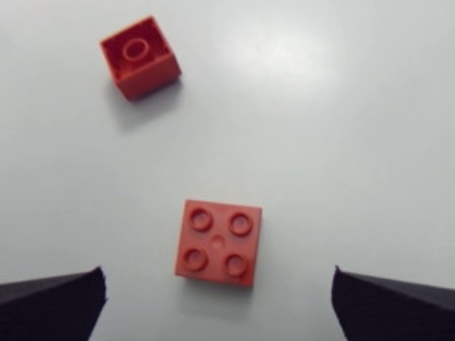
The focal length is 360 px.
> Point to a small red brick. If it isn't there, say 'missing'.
column 140, row 56
